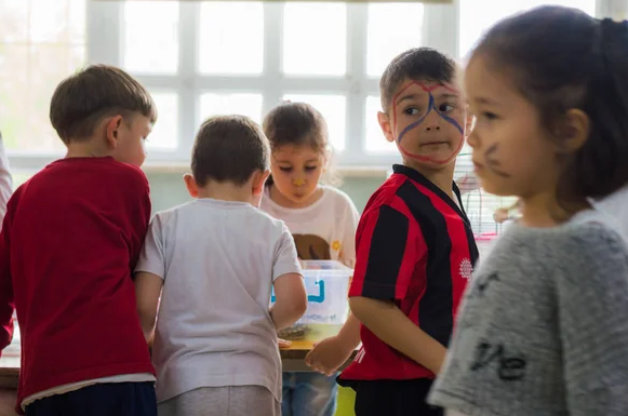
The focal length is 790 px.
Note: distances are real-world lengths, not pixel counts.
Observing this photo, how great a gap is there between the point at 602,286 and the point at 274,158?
1920mm

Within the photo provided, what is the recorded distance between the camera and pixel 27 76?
3.97 meters

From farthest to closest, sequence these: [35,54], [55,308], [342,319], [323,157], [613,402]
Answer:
[35,54] → [323,157] → [342,319] → [55,308] → [613,402]

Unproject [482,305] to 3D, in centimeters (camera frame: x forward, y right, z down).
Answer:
(91, 20, 11)

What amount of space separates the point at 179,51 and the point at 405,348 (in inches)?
115

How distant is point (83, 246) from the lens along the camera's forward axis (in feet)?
5.43

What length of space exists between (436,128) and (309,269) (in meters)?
0.70

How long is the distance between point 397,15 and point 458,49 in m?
0.36

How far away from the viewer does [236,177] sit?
1803 millimetres

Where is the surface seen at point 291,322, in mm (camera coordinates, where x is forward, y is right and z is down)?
(1730, -50, 251)

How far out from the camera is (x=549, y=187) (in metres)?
0.93

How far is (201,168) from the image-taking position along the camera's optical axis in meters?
1.82

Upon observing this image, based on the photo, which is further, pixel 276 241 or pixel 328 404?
pixel 328 404

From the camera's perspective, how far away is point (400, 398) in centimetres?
146

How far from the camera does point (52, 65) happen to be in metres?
3.97

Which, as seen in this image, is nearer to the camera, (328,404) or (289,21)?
(328,404)

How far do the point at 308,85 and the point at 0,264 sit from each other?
242 centimetres

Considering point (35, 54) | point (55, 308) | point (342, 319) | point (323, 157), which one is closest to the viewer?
point (55, 308)

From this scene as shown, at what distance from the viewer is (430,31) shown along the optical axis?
3.99 m

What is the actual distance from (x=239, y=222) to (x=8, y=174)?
100cm

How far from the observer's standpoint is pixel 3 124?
399 cm

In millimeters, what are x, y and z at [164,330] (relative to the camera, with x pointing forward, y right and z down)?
(1702, -321, 263)

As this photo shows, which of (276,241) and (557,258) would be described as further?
(276,241)
